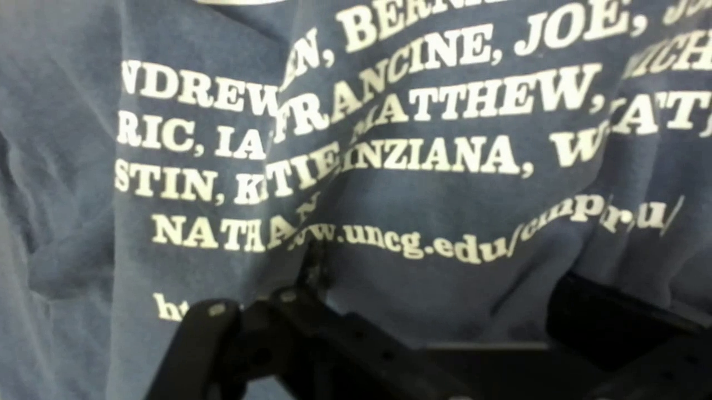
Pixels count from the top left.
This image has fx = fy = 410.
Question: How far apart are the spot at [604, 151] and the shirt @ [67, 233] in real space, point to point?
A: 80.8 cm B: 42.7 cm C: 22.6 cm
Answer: C

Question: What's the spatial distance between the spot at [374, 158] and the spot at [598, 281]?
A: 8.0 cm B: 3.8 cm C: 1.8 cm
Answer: A

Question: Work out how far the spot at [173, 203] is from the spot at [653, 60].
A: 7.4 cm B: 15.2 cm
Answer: B

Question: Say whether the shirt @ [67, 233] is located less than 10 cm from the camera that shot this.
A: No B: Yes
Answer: A

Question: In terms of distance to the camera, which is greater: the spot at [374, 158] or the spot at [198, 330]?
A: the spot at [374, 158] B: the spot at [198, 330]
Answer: A

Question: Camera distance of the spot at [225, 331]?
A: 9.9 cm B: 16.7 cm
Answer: A

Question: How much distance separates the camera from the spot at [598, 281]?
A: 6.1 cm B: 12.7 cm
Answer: B

